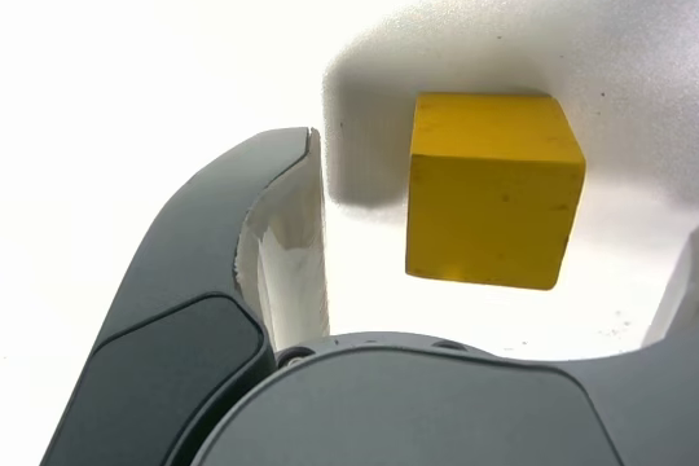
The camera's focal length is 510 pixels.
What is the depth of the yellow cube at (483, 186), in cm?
10.7
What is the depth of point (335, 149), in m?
0.164
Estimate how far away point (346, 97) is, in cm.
15.3
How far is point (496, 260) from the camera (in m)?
0.116
